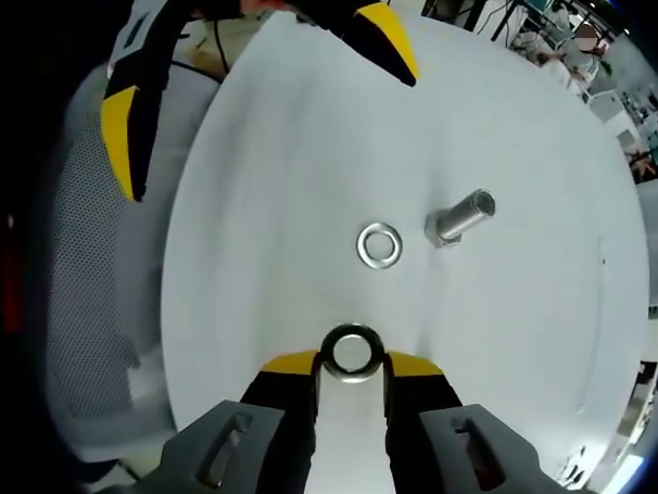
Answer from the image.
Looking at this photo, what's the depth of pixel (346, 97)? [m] 0.202
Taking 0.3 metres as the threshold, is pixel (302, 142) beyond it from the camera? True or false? false
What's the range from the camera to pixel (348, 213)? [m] 0.178
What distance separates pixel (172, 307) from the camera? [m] 0.171
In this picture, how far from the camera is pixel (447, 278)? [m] 0.166
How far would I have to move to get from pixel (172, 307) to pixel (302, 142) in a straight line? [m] 0.192
